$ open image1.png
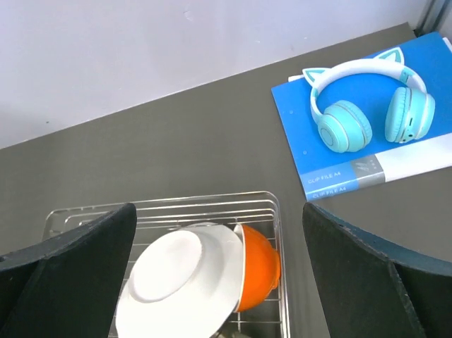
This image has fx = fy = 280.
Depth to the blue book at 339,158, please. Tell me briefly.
I'd say 46.6 cm.
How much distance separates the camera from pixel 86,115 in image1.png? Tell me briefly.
The depth is 66.8 cm.
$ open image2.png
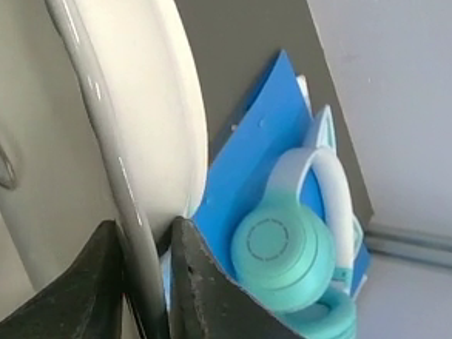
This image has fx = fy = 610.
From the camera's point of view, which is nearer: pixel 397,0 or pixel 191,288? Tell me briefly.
It looks like pixel 191,288 is nearer.
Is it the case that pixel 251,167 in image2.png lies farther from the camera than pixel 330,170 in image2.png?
nope
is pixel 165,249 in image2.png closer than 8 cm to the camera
nope
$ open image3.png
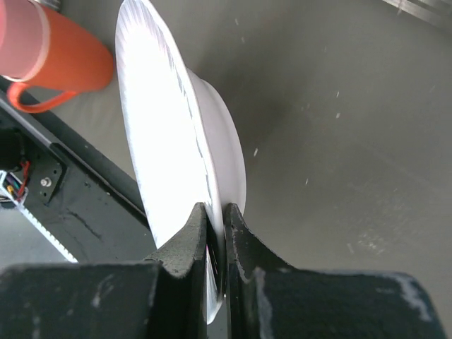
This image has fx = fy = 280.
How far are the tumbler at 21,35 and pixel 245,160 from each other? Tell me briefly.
Best guess: 23.9 cm.
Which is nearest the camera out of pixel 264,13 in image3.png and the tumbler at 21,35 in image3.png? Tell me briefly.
The tumbler at 21,35 in image3.png is closer to the camera.
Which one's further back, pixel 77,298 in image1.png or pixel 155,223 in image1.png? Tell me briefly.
Pixel 155,223 in image1.png lies farther out.
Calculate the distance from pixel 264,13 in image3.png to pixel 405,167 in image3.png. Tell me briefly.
About 20.8 cm, straight-line.
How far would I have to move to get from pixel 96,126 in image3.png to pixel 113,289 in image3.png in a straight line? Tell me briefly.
About 38.8 cm, straight-line.
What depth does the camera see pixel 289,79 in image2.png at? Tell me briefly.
Somewhere near 54.8 cm.
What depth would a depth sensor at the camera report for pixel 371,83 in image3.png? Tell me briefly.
Pixel 371,83 in image3.png sits about 25.7 cm away.
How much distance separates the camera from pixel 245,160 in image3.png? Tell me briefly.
Estimated at 30.5 cm.
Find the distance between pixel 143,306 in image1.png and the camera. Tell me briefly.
33.2 cm from the camera.
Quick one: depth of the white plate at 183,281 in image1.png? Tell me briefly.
33.7 cm.
